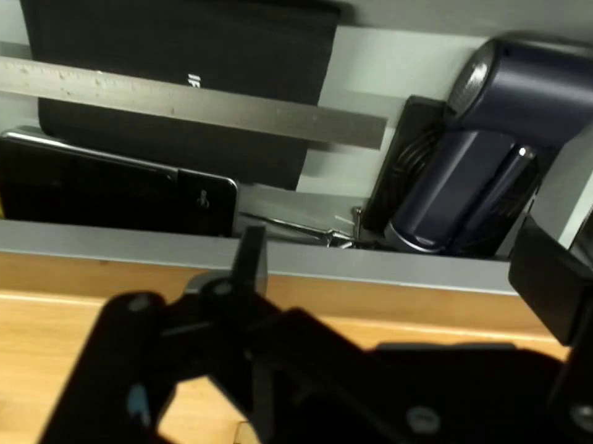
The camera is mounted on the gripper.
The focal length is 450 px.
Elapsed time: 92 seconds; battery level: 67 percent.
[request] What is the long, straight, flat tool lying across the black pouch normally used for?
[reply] It is normally used for measuring lengths and drawing straight lines.
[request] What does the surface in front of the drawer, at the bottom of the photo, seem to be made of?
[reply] It seems to be made of light-coloured wood.
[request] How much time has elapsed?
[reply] The elapsed time is 92 seconds.
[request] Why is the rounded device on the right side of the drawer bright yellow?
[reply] It isn't yellow; it's dark blue.
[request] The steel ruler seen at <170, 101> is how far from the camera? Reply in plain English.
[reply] Depth: 32.7 centimetres.
